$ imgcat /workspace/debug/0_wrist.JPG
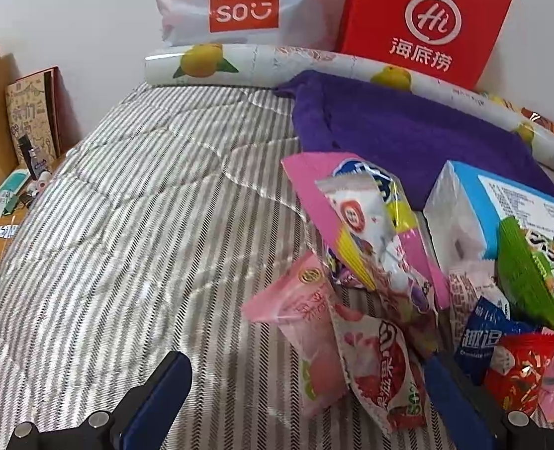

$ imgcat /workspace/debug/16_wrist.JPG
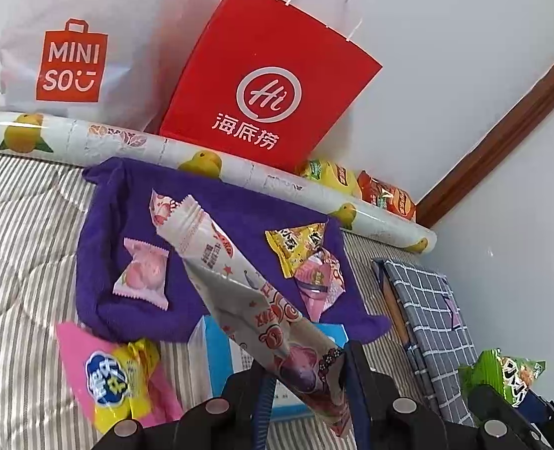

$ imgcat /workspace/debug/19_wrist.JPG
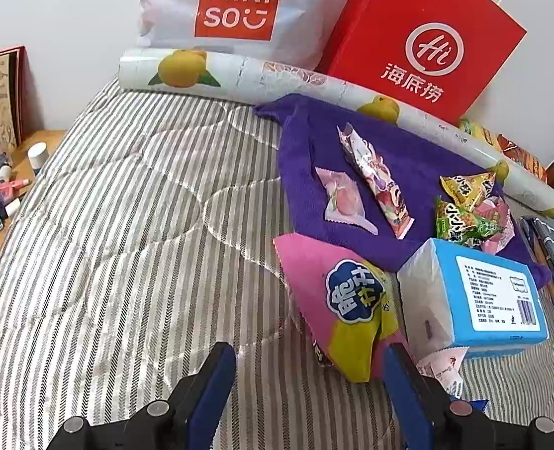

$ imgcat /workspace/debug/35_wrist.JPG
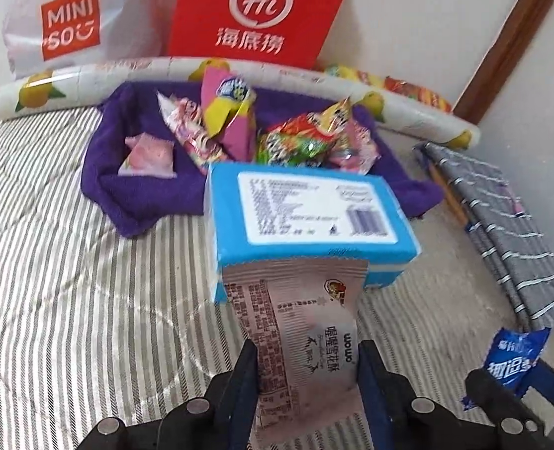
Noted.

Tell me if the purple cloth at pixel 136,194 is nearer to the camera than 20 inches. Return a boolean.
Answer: True
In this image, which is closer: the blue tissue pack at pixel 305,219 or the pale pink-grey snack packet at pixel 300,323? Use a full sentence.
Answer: In the depth comparison of the blue tissue pack at pixel 305,219 and the pale pink-grey snack packet at pixel 300,323, the closer one is the pale pink-grey snack packet.
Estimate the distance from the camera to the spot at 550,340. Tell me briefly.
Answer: The depth of the spot at 550,340 is 10.9 inches.
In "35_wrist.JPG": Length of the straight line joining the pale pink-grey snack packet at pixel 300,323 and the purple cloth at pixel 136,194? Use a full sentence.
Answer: The estimated distance from the purple cloth at pixel 136,194 to the pale pink-grey snack packet at pixel 300,323 is 7.1 inches.
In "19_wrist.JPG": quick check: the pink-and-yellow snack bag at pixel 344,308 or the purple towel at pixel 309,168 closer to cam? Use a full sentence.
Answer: Between the purple towel at pixel 309,168 and the pink-and-yellow snack bag at pixel 344,308, the nearer to the camera turns out to be the pink-and-yellow snack bag.
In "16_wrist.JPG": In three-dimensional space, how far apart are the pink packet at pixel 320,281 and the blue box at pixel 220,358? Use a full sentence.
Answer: The blue box at pixel 220,358 lies at a distance from the pink packet at pixel 320,281 of about 6.9 inches.
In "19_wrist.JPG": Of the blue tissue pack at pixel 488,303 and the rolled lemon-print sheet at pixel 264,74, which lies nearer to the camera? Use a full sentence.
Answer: Checking the blue tissue pack at pixel 488,303 against the rolled lemon-print sheet at pixel 264,74, the one with less depth is the blue tissue pack.
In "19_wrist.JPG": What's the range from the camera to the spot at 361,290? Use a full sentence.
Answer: The distance between the lens and the spot at 361,290 is 6.6 inches.
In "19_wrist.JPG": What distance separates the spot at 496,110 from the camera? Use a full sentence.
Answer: From where the picture was taken, the spot at 496,110 is about 19.7 inches away.
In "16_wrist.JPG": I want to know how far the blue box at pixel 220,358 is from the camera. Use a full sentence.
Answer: From the lens, the blue box at pixel 220,358 is about 8.5 inches away.
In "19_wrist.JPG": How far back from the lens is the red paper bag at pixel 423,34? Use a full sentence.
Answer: From the look of it, the red paper bag at pixel 423,34 is 12.2 inches from the camera.
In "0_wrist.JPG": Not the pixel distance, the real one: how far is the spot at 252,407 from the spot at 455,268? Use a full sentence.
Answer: Going straight from the spot at 252,407 to the spot at 455,268 covers 5.3 inches.
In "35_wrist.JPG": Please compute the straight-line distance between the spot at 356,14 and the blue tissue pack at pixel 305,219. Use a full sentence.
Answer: The spot at 356,14 and the blue tissue pack at pixel 305,219 sit about 19.9 inches from each other.
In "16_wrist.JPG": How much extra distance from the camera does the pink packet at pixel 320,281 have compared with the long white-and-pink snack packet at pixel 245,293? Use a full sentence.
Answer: Behind the long white-and-pink snack packet at pixel 245,293, at a greater camera distance, sits the pink packet at pixel 320,281, by 10.8 inches.
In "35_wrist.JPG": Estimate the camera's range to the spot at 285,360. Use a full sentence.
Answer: The estimated depth of the spot at 285,360 from the camera is 3.8 inches.
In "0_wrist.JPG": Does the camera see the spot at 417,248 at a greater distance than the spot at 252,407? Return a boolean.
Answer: True
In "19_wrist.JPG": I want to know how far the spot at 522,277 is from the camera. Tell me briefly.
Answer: The depth of the spot at 522,277 is 9.0 inches.
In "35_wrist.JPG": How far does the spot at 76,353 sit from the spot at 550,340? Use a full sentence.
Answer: The 3D distance between the spot at 550,340 and the spot at 76,353 comes to 21.1 inches.
